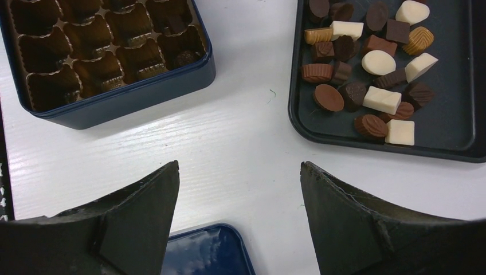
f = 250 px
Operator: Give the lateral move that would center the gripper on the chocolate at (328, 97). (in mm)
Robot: Right: 98 millimetres
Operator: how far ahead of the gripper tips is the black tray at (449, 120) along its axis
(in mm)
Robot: 119 millimetres
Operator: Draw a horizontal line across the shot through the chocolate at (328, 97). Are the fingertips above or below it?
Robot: Below
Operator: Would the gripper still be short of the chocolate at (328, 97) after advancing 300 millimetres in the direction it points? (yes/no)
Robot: No
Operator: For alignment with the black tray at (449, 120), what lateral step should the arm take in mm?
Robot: Right: 249 millimetres
